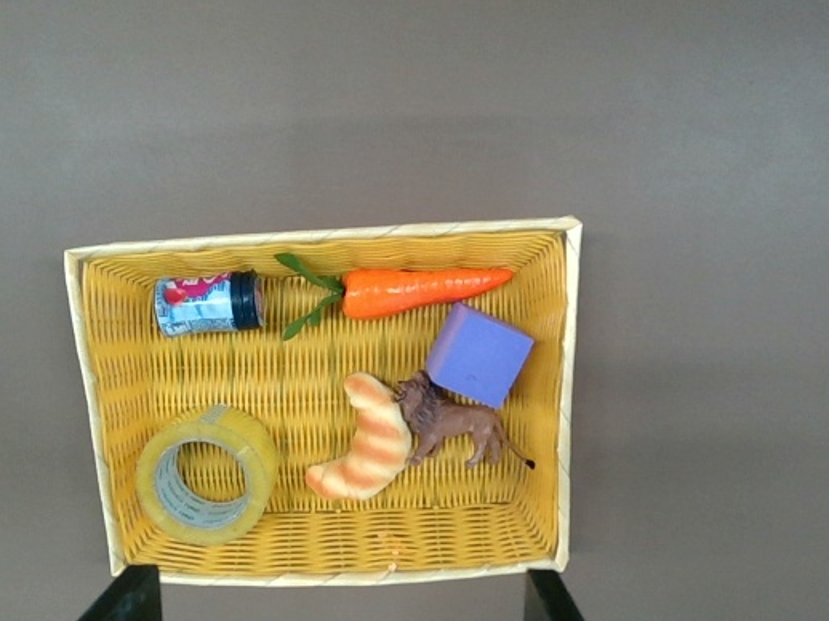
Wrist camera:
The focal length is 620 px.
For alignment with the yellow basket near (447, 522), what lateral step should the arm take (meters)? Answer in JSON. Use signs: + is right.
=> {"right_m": 0.066}
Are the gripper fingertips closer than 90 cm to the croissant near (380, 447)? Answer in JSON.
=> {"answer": true}
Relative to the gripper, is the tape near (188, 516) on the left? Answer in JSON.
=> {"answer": true}
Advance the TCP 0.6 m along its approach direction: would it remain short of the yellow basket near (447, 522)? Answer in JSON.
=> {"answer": false}
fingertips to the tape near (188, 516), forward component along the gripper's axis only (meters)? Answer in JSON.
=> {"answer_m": 0.357}
